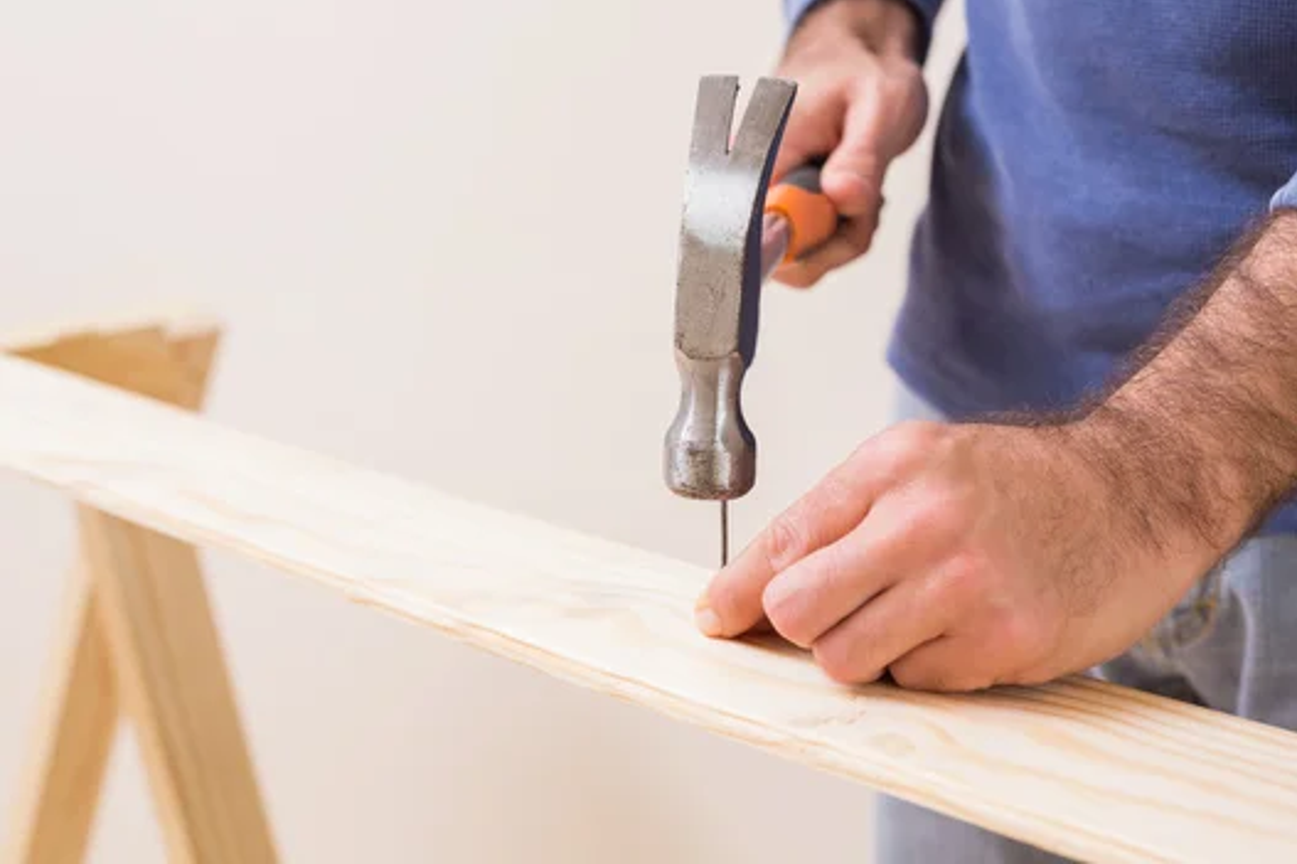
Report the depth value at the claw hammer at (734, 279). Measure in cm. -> about 75.0 cm
